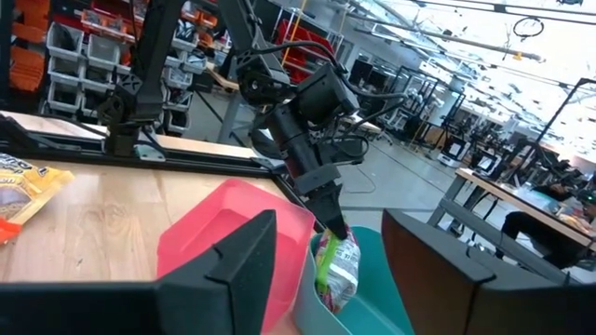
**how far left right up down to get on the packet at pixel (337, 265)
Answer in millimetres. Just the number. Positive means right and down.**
38, 201

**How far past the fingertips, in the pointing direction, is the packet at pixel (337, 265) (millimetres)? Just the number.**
226

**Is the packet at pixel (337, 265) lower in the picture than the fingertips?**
yes

